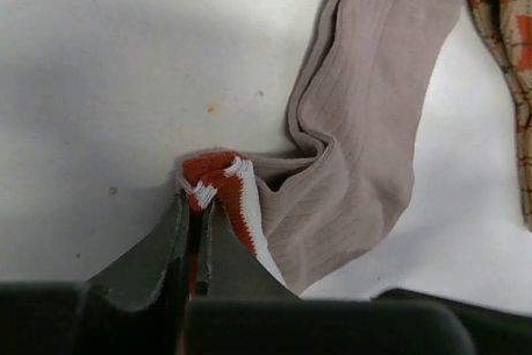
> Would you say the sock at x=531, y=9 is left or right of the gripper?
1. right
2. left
1
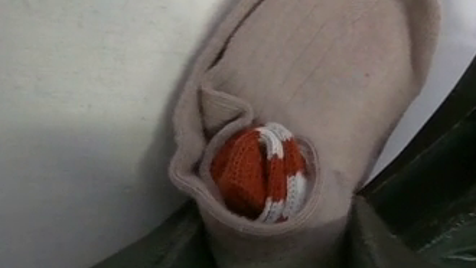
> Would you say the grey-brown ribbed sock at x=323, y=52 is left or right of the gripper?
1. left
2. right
2
